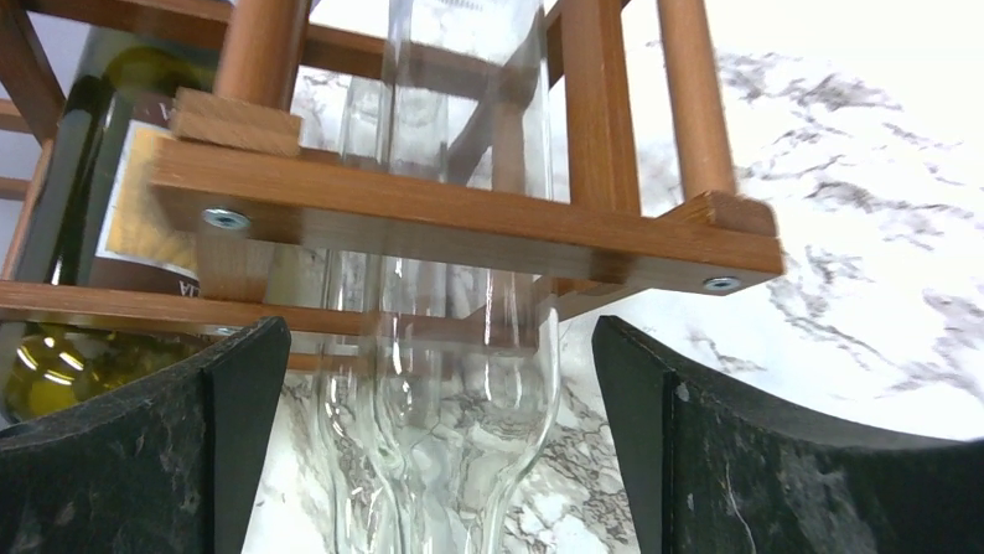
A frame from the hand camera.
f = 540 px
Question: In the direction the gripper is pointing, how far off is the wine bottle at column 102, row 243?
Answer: Roughly 0.053 metres

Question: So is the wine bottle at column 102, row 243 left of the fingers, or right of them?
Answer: Left

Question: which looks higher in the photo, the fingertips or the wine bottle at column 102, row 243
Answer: The wine bottle at column 102, row 243

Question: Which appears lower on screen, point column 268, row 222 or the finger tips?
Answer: The finger tips

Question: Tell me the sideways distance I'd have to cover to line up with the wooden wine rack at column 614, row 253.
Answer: Right: 0.035 metres

